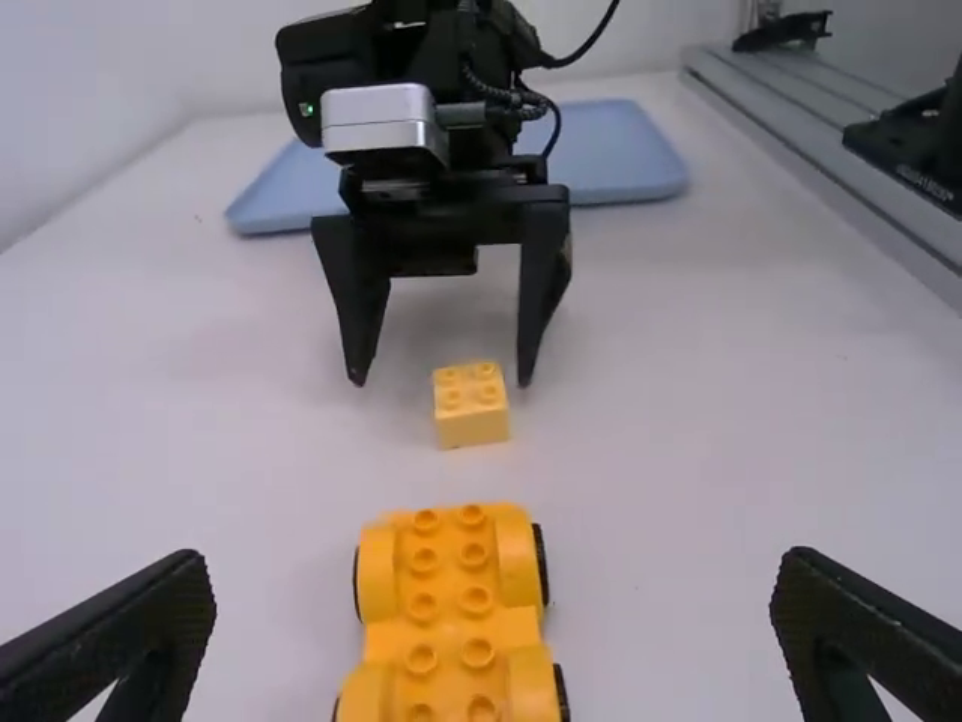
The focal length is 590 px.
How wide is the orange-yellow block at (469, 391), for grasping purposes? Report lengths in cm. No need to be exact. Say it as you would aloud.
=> three centimetres
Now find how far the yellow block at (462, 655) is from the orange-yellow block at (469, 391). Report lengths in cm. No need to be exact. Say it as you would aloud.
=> twelve centimetres
